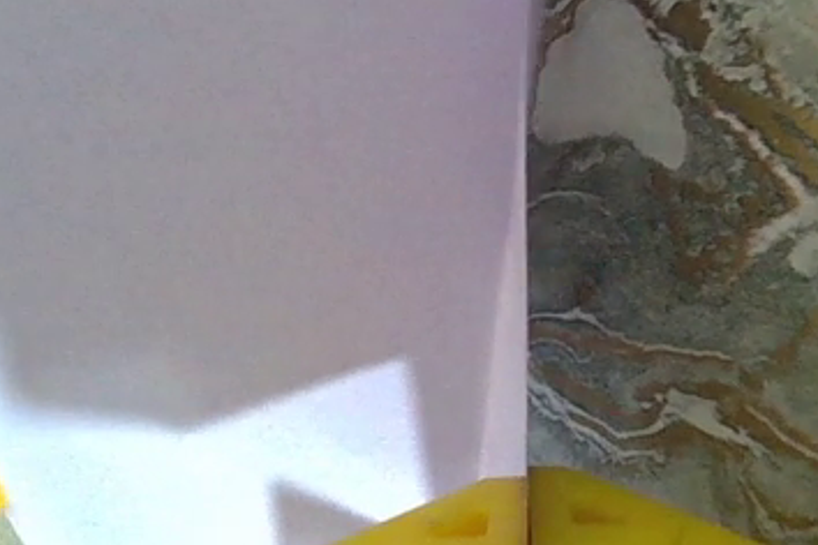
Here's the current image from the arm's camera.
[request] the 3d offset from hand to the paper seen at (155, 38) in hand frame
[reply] That's 2 inches left, 1 inch up and 2 inches forward.
